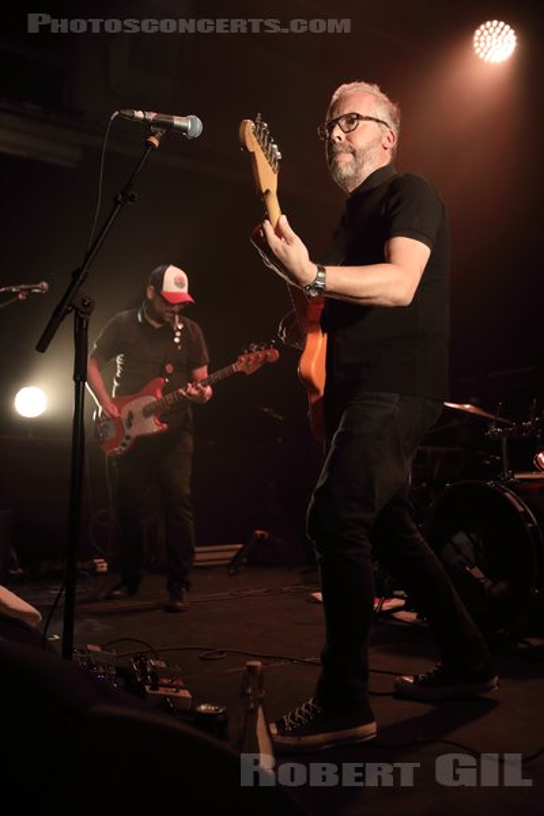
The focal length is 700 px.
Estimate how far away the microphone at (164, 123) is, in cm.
282.4
